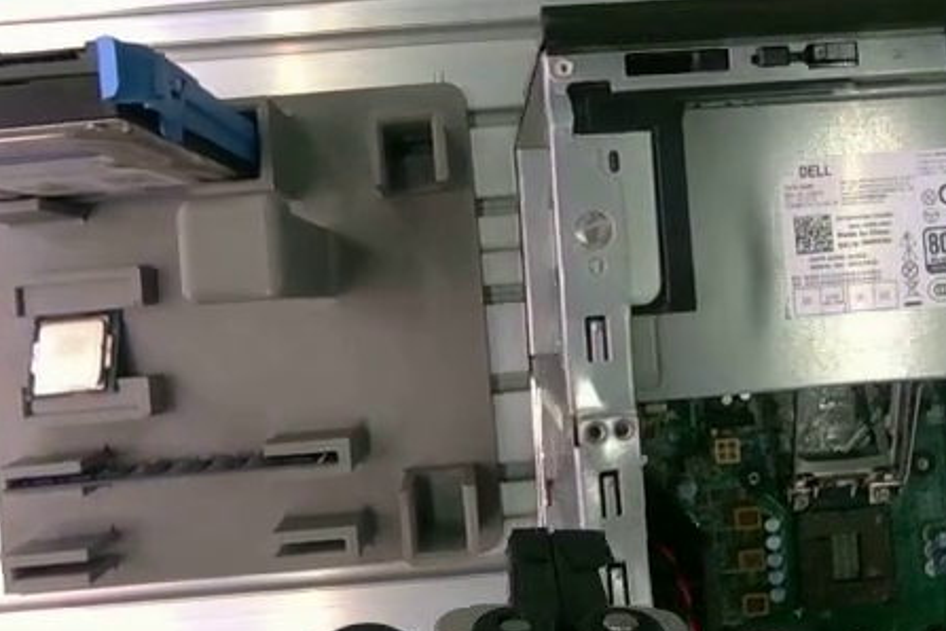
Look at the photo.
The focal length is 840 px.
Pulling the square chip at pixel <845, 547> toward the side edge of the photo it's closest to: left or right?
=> Right
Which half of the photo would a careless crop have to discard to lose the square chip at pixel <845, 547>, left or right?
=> Right
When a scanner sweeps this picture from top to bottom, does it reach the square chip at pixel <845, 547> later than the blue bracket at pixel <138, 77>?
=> Yes
